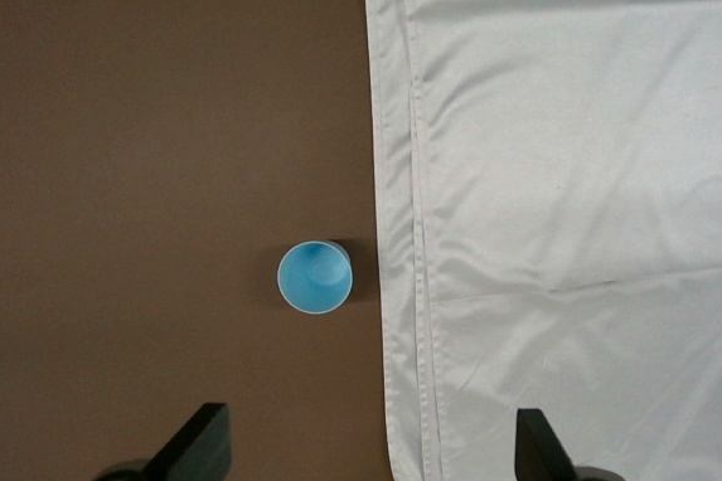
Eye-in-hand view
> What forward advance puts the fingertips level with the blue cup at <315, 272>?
About 419 millimeters.
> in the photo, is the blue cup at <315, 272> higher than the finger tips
Yes.
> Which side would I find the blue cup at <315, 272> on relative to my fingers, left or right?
Left, I think.
